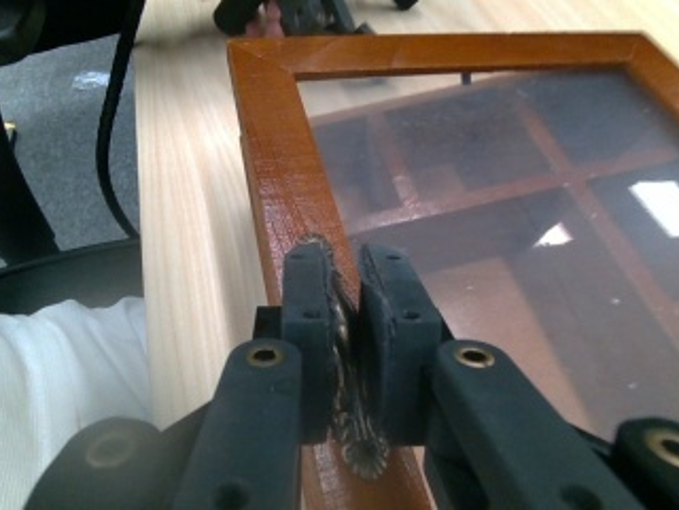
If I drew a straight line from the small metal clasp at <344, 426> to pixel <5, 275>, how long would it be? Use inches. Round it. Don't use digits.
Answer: seventeen inches
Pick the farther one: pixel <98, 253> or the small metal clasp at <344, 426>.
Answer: pixel <98, 253>
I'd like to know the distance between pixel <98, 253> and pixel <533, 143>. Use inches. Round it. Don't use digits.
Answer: fourteen inches
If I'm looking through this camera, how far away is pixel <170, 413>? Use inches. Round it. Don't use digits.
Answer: eight inches
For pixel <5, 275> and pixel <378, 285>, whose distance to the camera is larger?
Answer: pixel <5, 275>
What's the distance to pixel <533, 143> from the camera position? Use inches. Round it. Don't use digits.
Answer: nine inches
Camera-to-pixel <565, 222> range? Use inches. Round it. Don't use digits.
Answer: eight inches
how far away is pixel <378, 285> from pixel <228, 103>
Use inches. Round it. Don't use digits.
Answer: ten inches
